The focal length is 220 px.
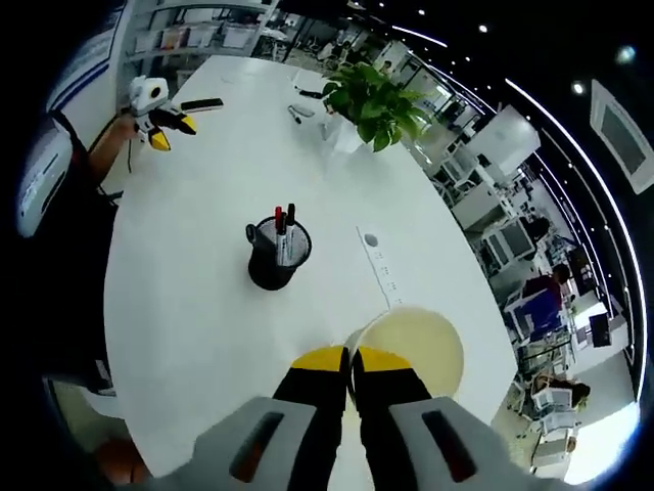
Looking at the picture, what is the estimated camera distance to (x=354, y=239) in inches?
20.35

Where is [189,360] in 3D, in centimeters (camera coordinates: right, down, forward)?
(-22.9, 16.4, 22.6)

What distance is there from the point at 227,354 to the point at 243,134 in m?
0.58

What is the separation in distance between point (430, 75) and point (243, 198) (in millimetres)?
6955

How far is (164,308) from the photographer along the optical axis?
0.24 meters

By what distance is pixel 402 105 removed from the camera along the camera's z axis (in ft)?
1.77

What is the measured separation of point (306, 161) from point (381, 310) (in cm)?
45.9

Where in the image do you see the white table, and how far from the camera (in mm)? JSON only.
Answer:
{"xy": [185, 307], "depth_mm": 262}

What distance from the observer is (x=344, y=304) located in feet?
1.36

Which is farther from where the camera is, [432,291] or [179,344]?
[432,291]

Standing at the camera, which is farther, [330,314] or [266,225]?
[330,314]

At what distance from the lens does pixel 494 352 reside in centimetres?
58.5

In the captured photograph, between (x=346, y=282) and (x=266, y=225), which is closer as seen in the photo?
(x=266, y=225)

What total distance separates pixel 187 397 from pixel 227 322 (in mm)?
146

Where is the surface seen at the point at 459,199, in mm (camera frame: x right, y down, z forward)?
(1746, -750, 2882)

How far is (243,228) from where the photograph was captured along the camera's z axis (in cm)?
38.7

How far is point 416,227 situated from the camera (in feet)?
2.28

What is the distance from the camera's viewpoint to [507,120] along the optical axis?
348.2 centimetres
